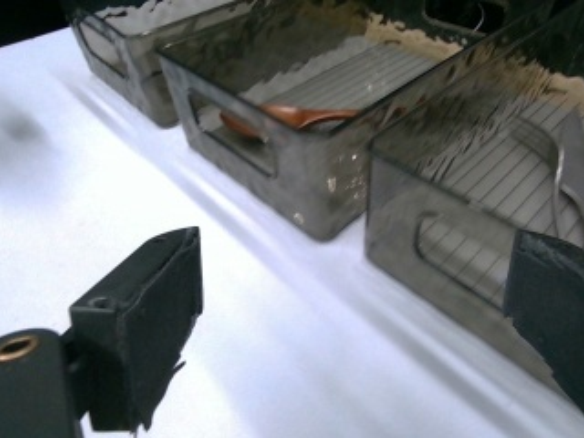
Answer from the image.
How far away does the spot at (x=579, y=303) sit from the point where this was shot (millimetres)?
That's 70 mm.

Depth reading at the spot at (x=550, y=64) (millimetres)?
The spot at (x=550, y=64) sits about 304 mm away.

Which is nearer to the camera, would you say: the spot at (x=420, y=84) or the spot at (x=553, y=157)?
It looks like the spot at (x=420, y=84) is nearer.

